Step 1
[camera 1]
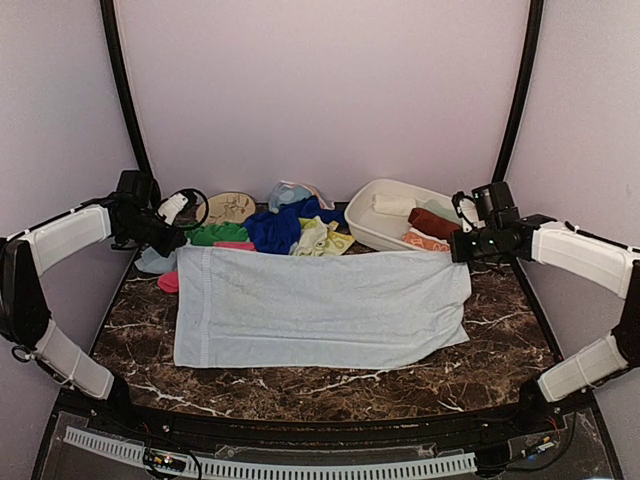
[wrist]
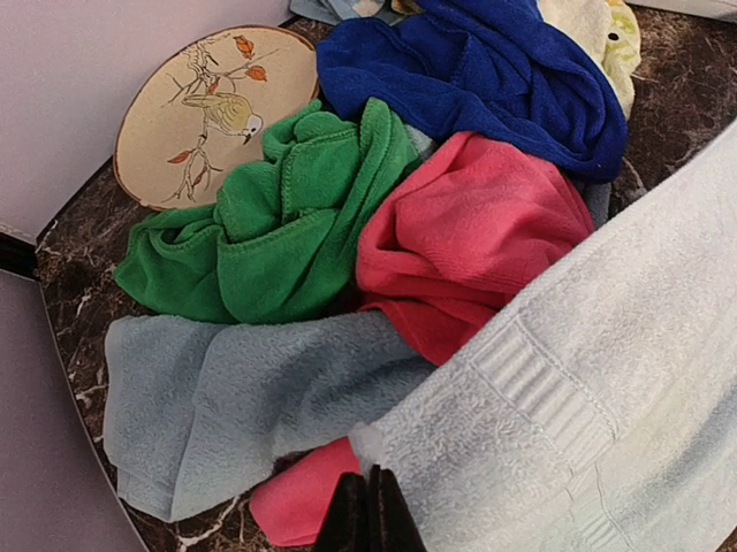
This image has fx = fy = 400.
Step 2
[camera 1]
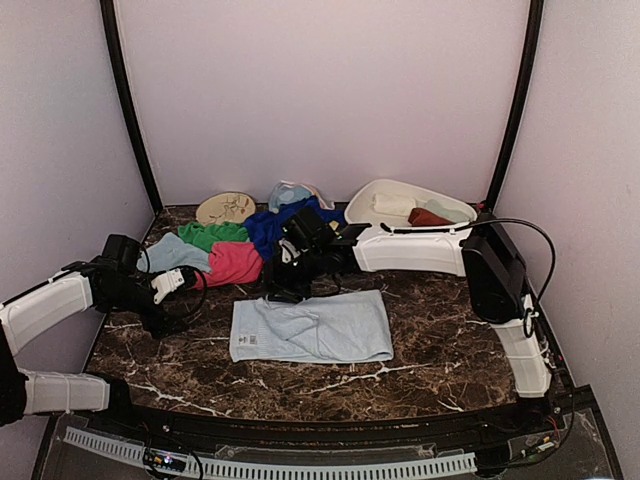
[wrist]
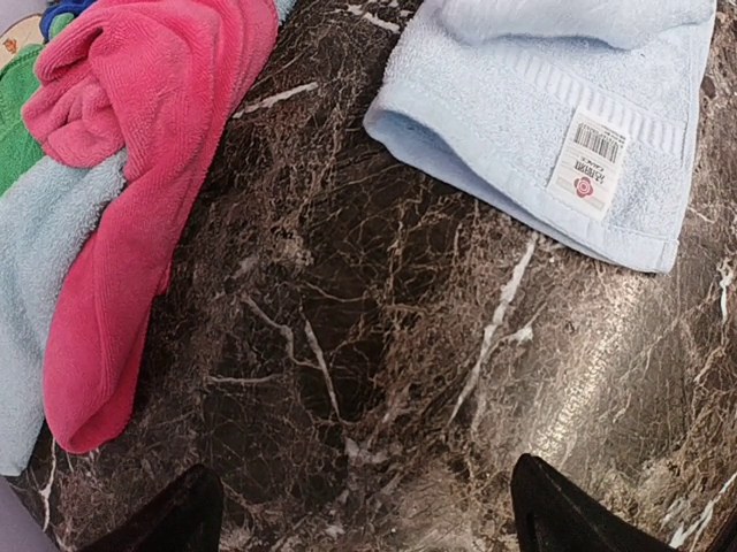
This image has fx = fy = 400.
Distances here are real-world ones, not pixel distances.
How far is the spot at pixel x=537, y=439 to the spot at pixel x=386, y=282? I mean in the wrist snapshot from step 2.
distance from the spot at pixel x=537, y=439 to the spot at pixel x=386, y=282 is roughly 9.6 centimetres
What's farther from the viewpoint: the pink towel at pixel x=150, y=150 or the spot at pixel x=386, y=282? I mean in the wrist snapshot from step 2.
In terms of distance to the camera, between the pink towel at pixel x=150, y=150 and the spot at pixel x=386, y=282 the larger belongs to the spot at pixel x=386, y=282.
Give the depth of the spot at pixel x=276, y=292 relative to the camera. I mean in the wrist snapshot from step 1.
Looking through the camera, the spot at pixel x=276, y=292 is about 22.0 centimetres away.
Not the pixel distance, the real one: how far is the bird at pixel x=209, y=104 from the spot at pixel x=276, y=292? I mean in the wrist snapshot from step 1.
The distance from the bird at pixel x=209, y=104 to the spot at pixel x=276, y=292 is 20.5 centimetres.
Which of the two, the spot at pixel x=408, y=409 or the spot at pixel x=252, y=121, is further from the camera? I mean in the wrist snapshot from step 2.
Comparing the spot at pixel x=408, y=409 with the spot at pixel x=252, y=121, the object at greater depth is the spot at pixel x=252, y=121.
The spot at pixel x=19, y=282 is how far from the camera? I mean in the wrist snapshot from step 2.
The distance from the camera to the spot at pixel x=19, y=282 is 15.3 centimetres.
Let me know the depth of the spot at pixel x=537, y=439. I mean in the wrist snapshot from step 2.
From the look of it, the spot at pixel x=537, y=439 is 14.9 centimetres from the camera.
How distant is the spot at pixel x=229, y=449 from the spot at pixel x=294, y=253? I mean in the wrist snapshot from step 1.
The real-world distance between the spot at pixel x=294, y=253 and the spot at pixel x=229, y=449 is approximately 11.9 centimetres.
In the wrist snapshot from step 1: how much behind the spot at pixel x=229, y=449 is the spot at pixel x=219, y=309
The difference in camera distance, the spot at pixel x=219, y=309 minus the spot at pixel x=229, y=449, is 4.8 centimetres.
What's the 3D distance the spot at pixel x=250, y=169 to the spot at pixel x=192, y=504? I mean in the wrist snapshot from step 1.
distance from the spot at pixel x=250, y=169 to the spot at pixel x=192, y=504 is roughly 21.9 centimetres
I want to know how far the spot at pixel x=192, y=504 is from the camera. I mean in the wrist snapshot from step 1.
Along the camera's viewing axis, the spot at pixel x=192, y=504 is 21.2 centimetres out.
